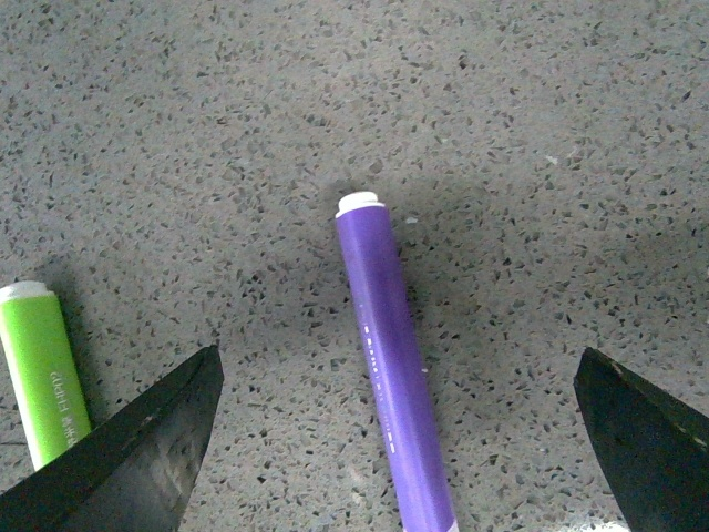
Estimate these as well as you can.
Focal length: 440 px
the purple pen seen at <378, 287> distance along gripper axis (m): 0.030
